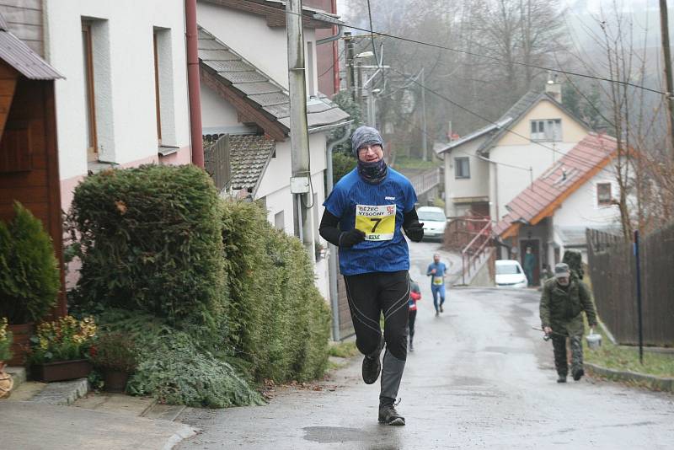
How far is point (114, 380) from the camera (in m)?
12.55
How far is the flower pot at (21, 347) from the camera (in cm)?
1222.4
